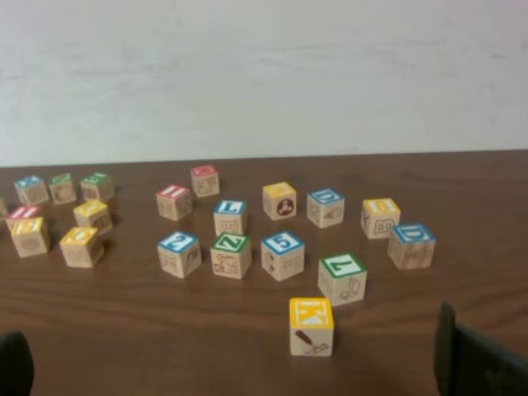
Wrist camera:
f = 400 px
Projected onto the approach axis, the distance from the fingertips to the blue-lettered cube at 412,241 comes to 25cm.
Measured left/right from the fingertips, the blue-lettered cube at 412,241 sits 17cm to the right.
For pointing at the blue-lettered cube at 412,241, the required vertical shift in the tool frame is down.
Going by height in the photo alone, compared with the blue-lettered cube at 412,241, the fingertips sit lower.
